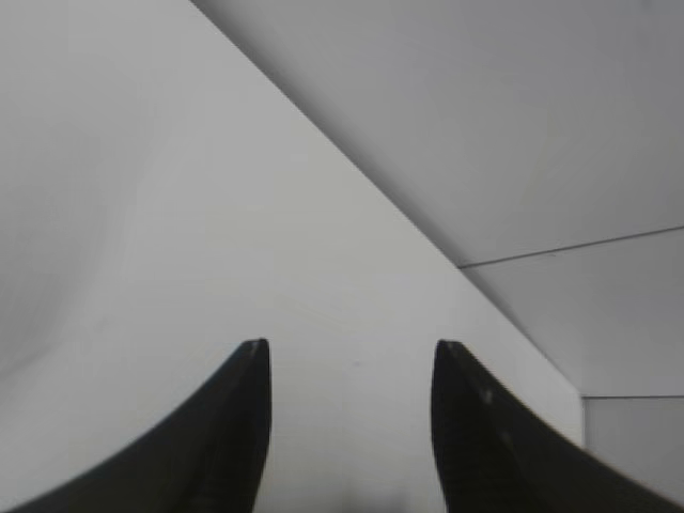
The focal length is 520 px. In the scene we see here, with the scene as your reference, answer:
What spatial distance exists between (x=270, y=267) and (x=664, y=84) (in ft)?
0.891

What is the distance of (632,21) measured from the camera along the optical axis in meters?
0.307

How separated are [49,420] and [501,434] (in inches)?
6.93

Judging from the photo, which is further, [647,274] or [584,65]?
[647,274]

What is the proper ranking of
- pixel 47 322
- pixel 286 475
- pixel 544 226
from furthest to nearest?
pixel 544 226 → pixel 286 475 → pixel 47 322

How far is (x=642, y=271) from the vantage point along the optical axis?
1.577 feet

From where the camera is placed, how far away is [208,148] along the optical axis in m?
0.287

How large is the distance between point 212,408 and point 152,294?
0.543 feet

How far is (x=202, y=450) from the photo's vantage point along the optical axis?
74mm

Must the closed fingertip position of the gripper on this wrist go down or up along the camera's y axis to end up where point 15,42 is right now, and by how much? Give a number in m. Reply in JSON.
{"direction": "up", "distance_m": 0.113}

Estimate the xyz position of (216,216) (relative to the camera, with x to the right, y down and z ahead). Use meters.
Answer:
(-0.067, -0.012, 0.280)

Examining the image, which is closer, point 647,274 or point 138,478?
point 138,478

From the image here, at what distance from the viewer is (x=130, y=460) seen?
71 mm

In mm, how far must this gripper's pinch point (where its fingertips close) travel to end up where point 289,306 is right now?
193

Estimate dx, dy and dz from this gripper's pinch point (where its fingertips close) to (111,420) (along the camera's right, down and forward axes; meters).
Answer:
(-0.095, 0.037, 0.092)

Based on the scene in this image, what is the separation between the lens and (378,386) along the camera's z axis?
1.192 ft

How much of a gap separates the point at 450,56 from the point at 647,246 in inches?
9.91

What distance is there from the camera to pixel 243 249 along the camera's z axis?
0.953ft

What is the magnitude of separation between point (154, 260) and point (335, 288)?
13.5 centimetres

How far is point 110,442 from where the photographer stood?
0.688 feet

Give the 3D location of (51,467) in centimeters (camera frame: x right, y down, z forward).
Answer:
(-10.4, 8.2, 19.0)

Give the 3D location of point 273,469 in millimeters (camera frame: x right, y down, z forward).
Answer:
(-36, 119, 274)

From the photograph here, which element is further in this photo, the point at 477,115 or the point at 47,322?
the point at 477,115

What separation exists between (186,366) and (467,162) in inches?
10.73

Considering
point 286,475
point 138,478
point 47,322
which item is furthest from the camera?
point 286,475

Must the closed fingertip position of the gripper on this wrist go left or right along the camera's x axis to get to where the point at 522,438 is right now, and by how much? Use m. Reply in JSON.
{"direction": "right", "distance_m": 0.024}

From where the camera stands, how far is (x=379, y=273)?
0.395 metres
